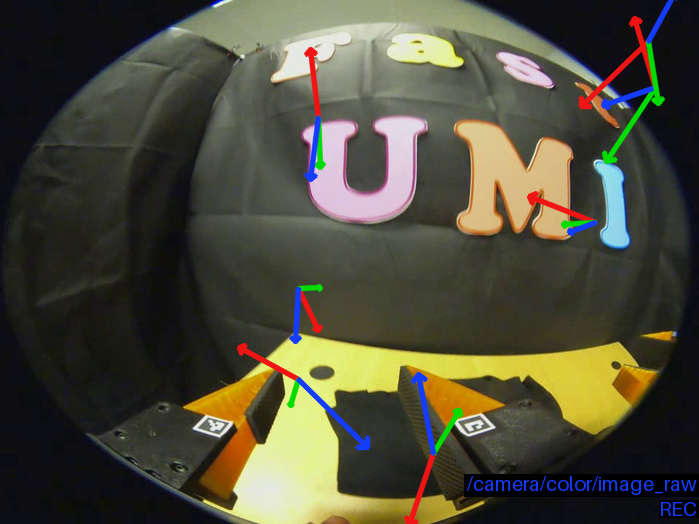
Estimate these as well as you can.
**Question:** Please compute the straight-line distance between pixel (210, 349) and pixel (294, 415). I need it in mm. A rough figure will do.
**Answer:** The distance is about 568 millimeters.

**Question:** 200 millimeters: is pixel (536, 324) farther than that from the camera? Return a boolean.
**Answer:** True

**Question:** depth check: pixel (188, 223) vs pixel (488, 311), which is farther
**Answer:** That's pixel (188, 223).

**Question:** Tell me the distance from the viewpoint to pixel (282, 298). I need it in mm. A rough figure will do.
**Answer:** 590 millimeters from the camera.

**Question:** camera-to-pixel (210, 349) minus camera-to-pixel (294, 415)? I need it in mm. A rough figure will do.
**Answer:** The gap is 379 millimeters.

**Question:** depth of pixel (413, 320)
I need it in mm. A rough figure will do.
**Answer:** 526 millimeters.

